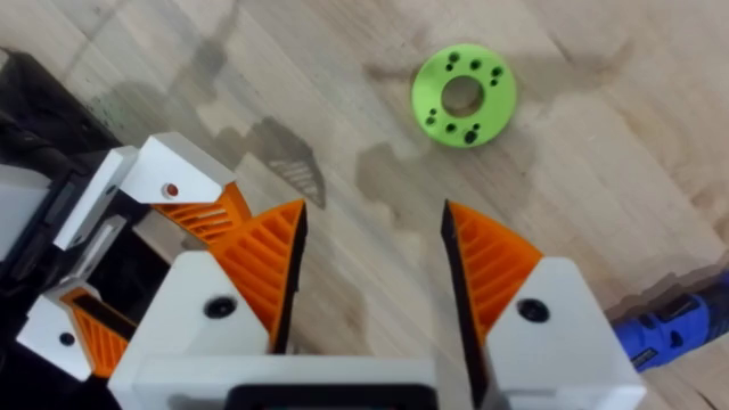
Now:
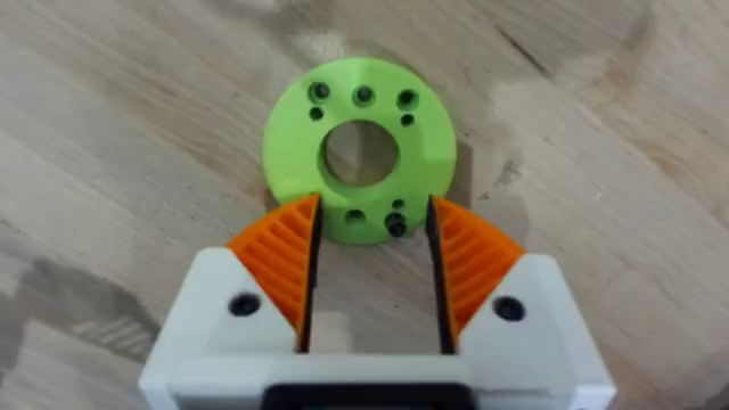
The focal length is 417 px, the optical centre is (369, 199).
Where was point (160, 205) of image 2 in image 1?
[344, 98]
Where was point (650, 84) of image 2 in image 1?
[630, 78]
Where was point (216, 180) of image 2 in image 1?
[379, 89]
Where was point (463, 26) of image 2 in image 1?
[532, 28]
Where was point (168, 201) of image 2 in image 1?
[349, 96]
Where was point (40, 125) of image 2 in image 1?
[296, 42]
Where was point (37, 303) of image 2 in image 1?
[256, 144]
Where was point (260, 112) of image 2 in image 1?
[413, 55]
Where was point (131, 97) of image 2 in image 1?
[348, 35]
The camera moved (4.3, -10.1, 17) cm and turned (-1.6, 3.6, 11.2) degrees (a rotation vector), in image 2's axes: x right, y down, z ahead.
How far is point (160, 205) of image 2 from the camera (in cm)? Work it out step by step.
Match in image 1: (344, 98)
Lens distortion: small
Corrected for the turn = (344, 98) rotated by (1.6, -3.6, -11.2) degrees = (297, 94)
Disparity in x = 297 - 160 = 137 px
Pixels from centre = 297 - 369 = -72 px
Depth = (focal length * move right - pixels from centre * move ahead) / disparity = (417 * 4.3 - (-72) * 17) / 137 = (1793.1 - (-1224)) / 137 = 3017.1 / 137 = 22.0 cm
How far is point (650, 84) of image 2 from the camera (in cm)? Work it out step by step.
Match in image 1: (630, 78)
Lens distortion: small
Corrected for the turn = (630, 78) rotated by (1.6, -3.6, -11.2) degrees = (569, 25)
Disparity in x = 569 - 650 = -81 px
Pixels from centre = 569 - 369 = 200 px
Depth = (focal length * move right - pixels from centre * move ahead) / disparity = (417 * 4.3 - 200 * 17) / (-81) = (1793.1 - 3400) / (-81) = -1606.9 / (-81) = 19.8 cm
